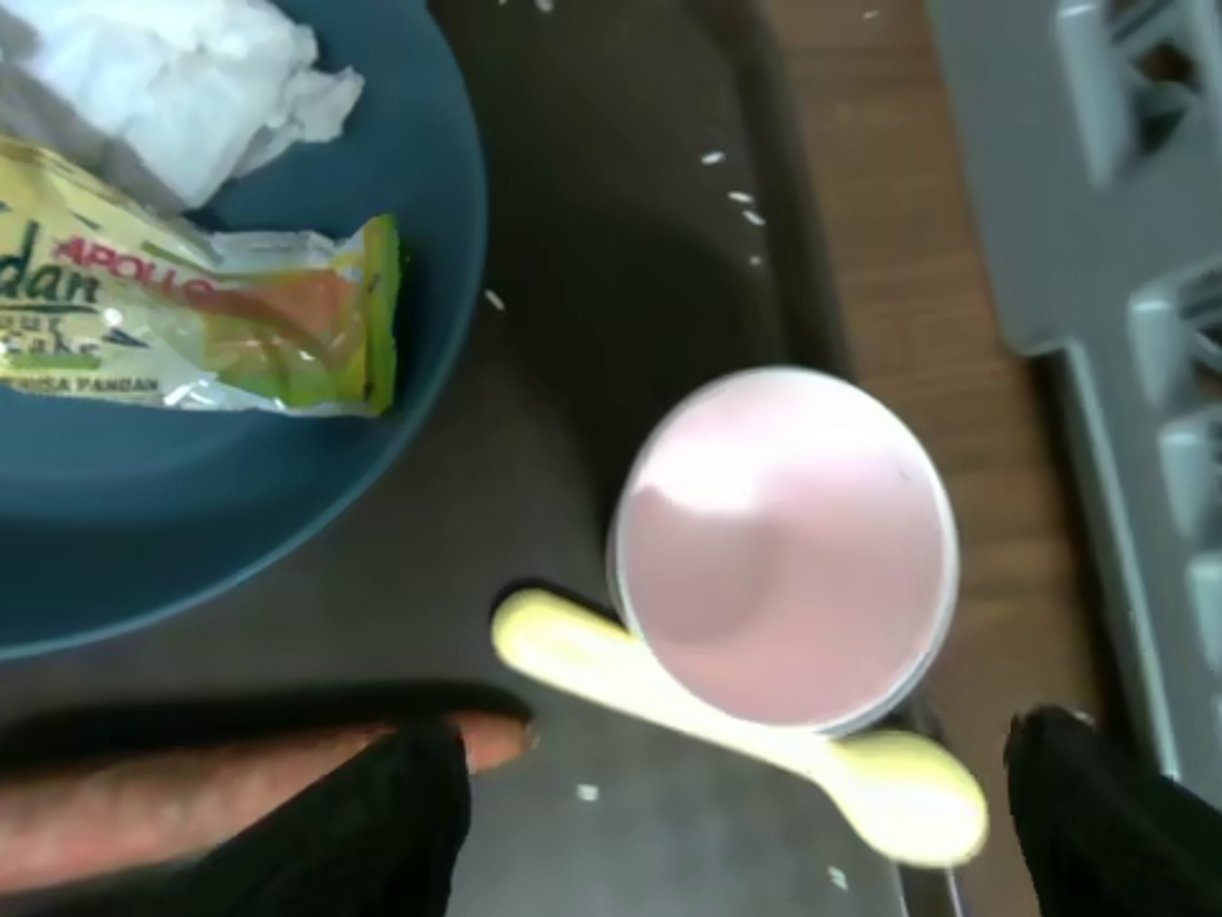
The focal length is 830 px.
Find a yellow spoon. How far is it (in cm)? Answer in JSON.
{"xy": [905, 790], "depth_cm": 24.1}
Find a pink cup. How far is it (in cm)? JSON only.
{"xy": [785, 533], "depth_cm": 21.2}
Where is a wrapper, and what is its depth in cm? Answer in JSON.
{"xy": [82, 301], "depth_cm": 18.7}
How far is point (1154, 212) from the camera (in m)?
0.23
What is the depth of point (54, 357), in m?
0.18
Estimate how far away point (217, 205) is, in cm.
22.3
